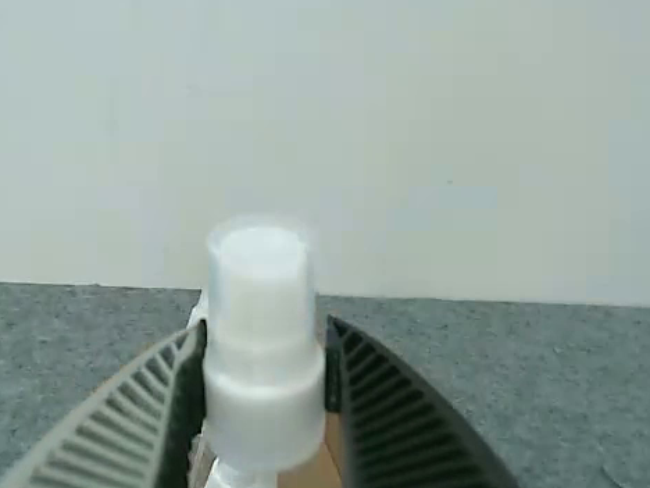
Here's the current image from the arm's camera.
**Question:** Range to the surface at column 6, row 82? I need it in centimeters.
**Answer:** ~42.9 centimeters

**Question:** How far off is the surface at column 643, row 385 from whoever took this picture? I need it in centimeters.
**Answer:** ~48.5 centimeters

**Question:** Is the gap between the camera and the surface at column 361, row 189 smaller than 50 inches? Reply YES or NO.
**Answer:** YES

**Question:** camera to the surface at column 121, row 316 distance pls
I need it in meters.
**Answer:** ~0.442 meters

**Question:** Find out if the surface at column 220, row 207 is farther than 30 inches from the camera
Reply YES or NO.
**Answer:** NO

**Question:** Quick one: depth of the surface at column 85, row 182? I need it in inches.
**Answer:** ~19.4 inches

